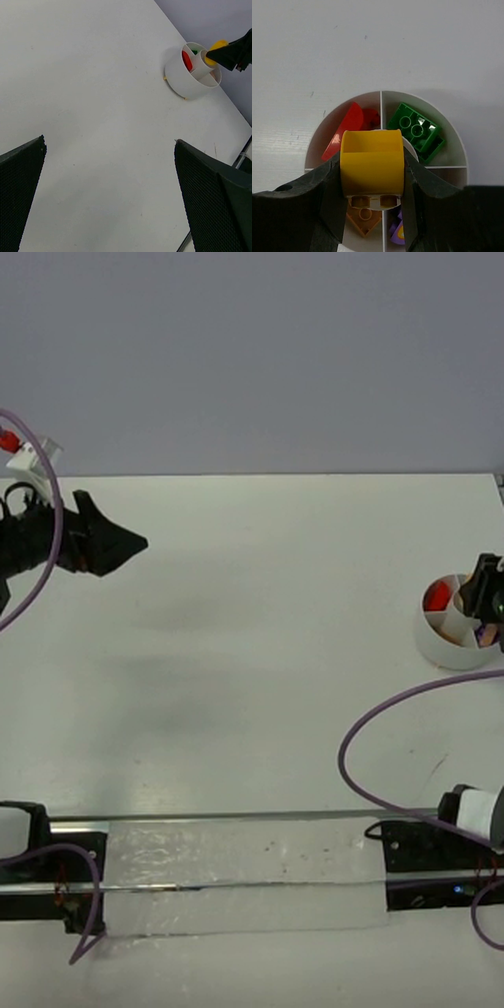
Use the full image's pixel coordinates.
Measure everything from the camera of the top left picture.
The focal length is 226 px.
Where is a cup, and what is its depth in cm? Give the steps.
Location: (189, 78)
Edge pixels: (169, 85), (205, 61)
Apparent size = √((205 - 169)² + (85 - 61)²) = 43 px
True size ≈ 11.5 cm
Depth = focal length · true size / apparent size = 226 · 11.5 / 43 = 60.4 cm
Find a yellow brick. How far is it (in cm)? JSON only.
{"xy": [210, 61], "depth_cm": 60.1}
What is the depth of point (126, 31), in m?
0.68
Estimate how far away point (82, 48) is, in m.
0.57
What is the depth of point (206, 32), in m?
0.78
